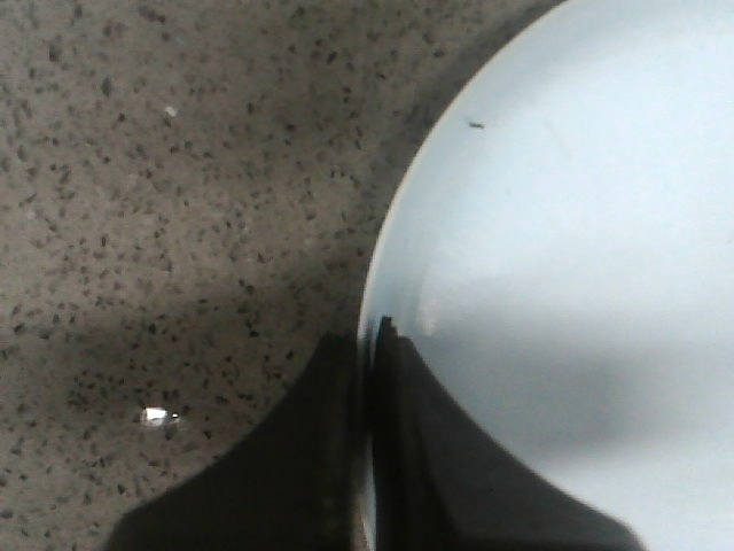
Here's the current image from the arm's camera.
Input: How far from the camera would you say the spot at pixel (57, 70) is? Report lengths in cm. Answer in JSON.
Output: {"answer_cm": 12.9}
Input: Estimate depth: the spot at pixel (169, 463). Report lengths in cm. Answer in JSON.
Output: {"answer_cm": 13.2}
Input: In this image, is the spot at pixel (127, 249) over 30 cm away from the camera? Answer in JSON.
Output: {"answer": false}
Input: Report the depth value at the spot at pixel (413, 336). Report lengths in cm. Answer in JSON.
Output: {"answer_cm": 13.9}
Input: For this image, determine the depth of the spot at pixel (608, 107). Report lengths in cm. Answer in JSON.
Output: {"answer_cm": 13.9}
